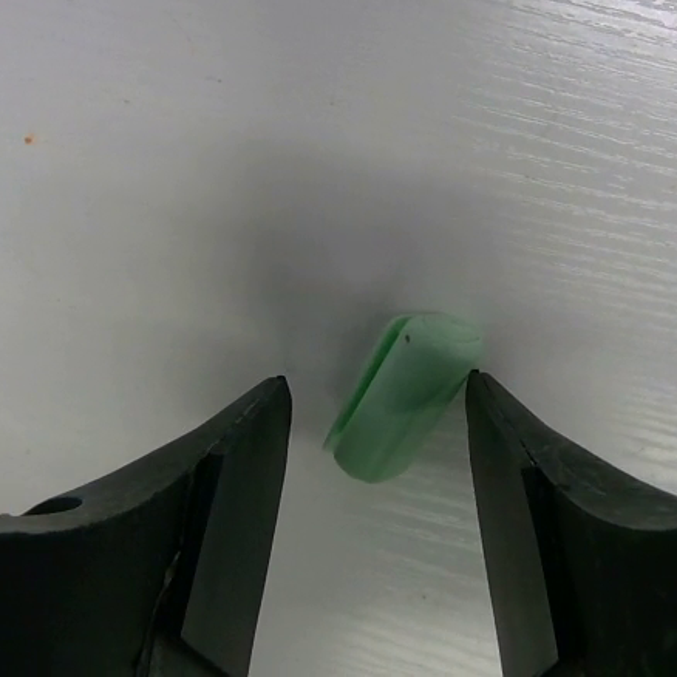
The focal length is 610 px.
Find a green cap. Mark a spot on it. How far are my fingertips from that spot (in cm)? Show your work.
Where the fingertips would meet: pixel (377, 390), depth ≈ 14.9 cm
Green cap: pixel (424, 356), depth ≈ 13.9 cm
Forward = object depth − fingertip depth = 13.9 − 14.9 = -1.0 cm
Right of the fingertips ≈ 1.1 cm
Down from the fingertips ≈ -0.9 cm
Straight-line distance = √(forward² + right² + down²) = √((-1.0)² + 1.1² + (-0.9)²) = 1.7 cm
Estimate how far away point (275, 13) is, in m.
0.132
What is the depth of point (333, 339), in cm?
15.1
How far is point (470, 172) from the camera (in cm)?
13.6
